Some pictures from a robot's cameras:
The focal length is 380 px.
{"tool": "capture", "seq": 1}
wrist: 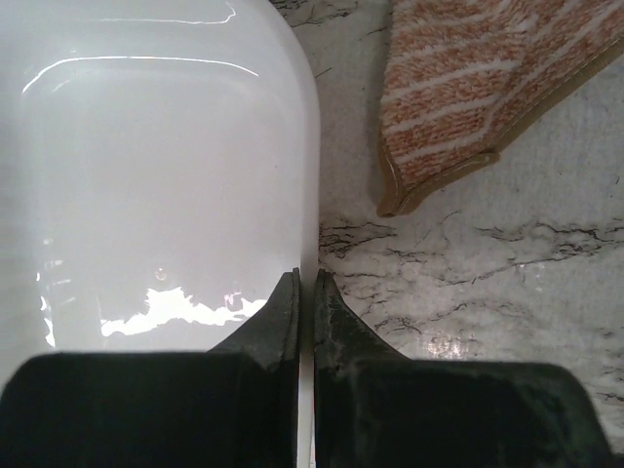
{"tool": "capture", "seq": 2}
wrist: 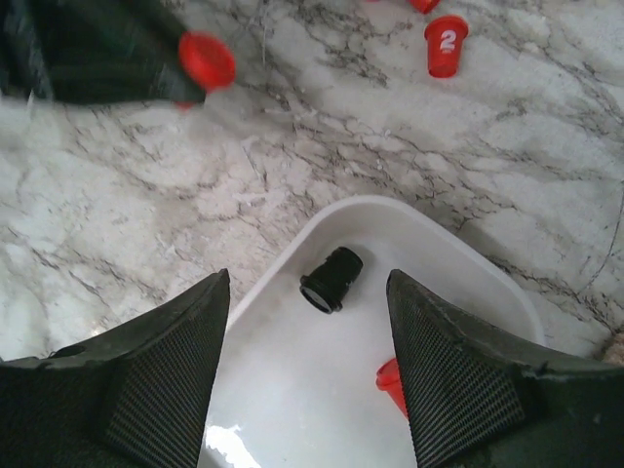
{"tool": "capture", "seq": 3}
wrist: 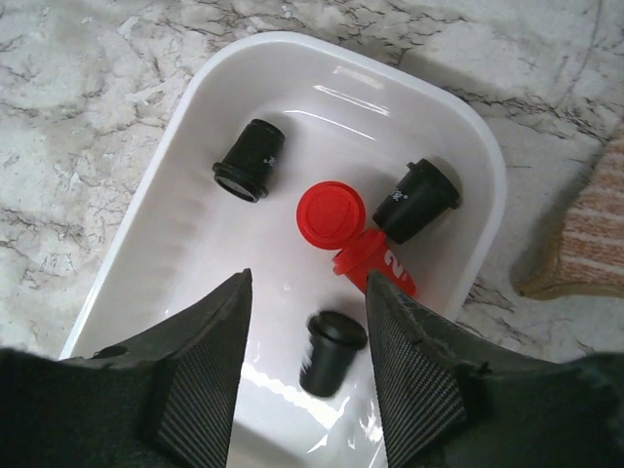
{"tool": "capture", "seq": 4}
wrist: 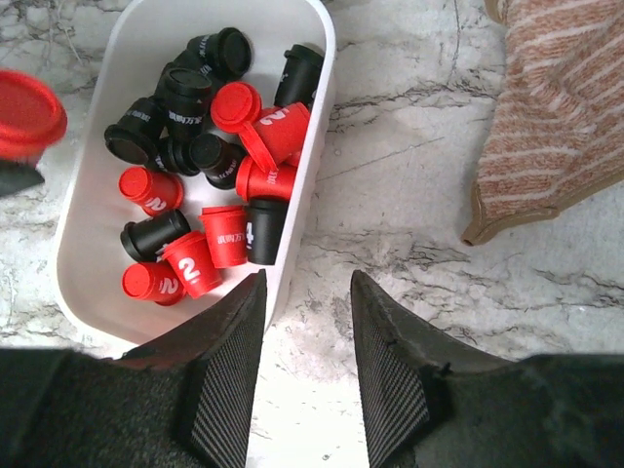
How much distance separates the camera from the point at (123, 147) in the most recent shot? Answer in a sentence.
I'd estimate 26.2 cm.
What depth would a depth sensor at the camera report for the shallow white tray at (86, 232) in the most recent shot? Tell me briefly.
Estimated at 27.1 cm.
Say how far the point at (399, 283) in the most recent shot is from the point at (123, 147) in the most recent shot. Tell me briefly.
approx 21.2 cm
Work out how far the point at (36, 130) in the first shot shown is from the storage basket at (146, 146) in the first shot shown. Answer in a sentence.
I get 6.0 cm.
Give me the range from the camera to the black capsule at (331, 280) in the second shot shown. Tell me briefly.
Estimated at 26.6 cm.
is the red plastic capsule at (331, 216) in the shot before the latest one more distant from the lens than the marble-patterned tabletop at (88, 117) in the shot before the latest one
no
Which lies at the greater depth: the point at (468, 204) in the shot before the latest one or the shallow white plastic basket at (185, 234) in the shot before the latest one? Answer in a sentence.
The shallow white plastic basket at (185, 234) in the shot before the latest one is the more distant one.
